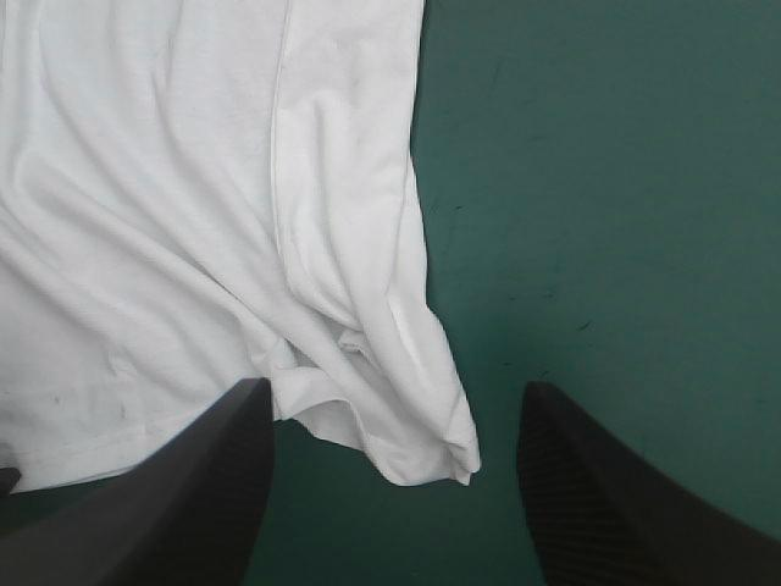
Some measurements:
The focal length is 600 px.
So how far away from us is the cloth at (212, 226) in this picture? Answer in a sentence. Relative to the camera, the cloth sits at a depth of 35.2 centimeters.
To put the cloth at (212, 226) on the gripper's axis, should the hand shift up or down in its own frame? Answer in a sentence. To aim directly at the cloth at (212, 226), the end effector must shift, in its own frame, down.
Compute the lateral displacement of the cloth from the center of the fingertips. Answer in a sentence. The horizontal offset in the image from the tool tip to the cloth is 10.4 centimeters to the left.
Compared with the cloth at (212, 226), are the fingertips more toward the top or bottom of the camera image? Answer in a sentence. The fingertips are nearer the bottom of the camera image than the cloth at (212, 226).
